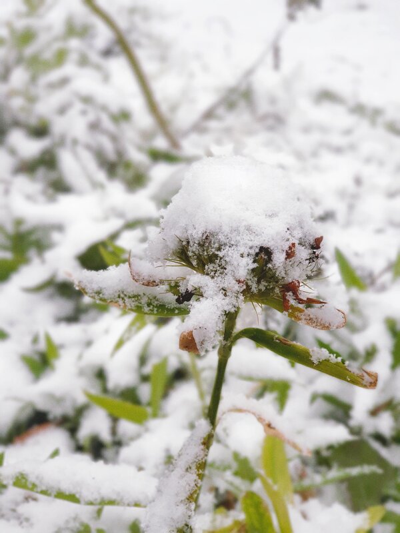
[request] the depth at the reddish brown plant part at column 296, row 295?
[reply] around 15.6 centimetres
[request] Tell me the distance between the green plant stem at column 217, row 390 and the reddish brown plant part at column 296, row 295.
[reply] around 3.3 centimetres
